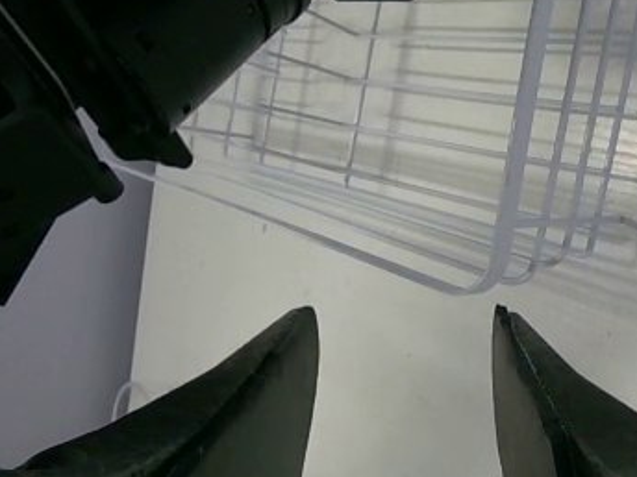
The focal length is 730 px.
The 3D distance between pixel (2, 206) and pixel (284, 457) comes to 0.14 m.
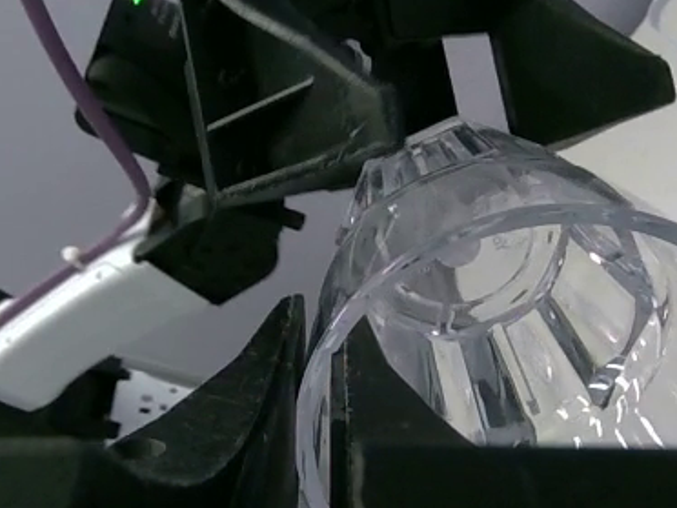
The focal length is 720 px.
The 3D distance between pixel (583, 388) and pixel (443, 8) comes to 0.15 m.
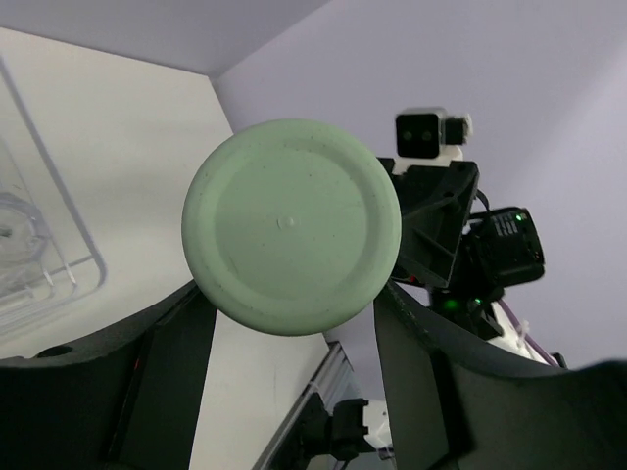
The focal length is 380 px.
The 3D distance between pixel (157, 93) and pixel (302, 127) comes to 0.69 m.
